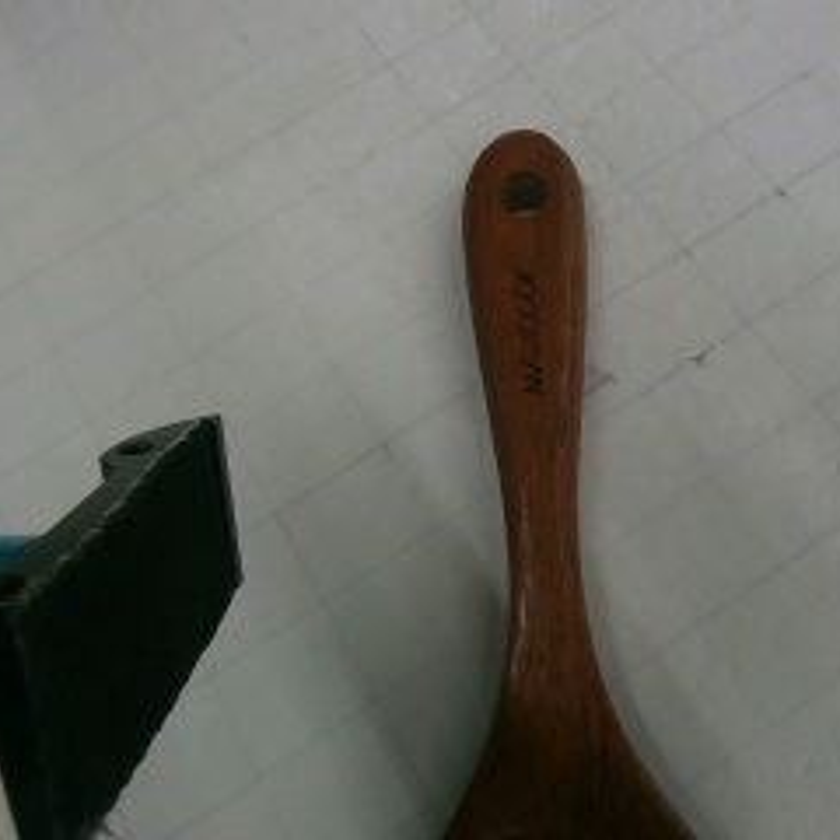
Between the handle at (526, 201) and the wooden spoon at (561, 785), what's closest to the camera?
the wooden spoon
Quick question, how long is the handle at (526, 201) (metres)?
~0.093 metres
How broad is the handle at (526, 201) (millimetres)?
~17 millimetres
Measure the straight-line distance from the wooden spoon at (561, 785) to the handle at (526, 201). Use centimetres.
~10.3 centimetres
